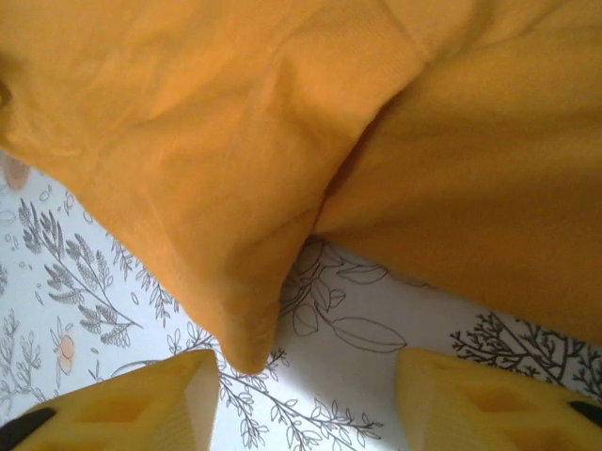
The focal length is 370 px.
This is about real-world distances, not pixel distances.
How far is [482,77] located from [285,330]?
0.273 feet

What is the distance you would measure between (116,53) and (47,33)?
0.048 m

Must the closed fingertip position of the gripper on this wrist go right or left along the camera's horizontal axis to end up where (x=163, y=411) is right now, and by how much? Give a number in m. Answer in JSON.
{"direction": "left", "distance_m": 0.025}

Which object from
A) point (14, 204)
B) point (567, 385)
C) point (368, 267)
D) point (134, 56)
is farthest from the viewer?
point (14, 204)

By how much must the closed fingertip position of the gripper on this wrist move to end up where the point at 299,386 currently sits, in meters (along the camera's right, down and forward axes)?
(-0.002, 0.012, 0.014)

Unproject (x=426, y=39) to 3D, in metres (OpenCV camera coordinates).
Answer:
(0.021, -0.032, 0.064)

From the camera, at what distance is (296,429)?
0.107 m

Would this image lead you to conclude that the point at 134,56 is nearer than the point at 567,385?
No

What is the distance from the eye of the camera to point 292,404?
0.108 meters

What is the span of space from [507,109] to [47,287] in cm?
20.4

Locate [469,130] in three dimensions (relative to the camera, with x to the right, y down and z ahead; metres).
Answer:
(0.036, -0.021, 0.080)

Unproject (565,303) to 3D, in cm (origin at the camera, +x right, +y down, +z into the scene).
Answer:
(5.3, 1.6, 7.4)

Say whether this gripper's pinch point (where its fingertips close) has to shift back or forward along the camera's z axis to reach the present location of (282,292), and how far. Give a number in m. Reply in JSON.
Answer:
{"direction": "forward", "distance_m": 0.018}

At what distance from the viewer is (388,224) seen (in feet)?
0.292

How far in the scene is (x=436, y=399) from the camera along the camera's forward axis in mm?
68

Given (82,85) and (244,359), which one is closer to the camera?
(244,359)

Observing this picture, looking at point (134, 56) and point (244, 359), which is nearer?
point (244, 359)

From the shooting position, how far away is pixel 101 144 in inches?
5.73

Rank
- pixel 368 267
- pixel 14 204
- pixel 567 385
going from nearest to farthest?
pixel 567 385 < pixel 368 267 < pixel 14 204

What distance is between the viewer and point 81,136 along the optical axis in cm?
15.3

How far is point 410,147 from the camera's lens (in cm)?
8.6

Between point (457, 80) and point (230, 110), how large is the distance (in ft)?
0.189

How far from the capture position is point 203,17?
0.356 feet

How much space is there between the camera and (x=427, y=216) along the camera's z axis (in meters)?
0.085

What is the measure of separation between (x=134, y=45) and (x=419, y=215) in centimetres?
11.4

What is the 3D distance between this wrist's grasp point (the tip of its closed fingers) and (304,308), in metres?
0.018
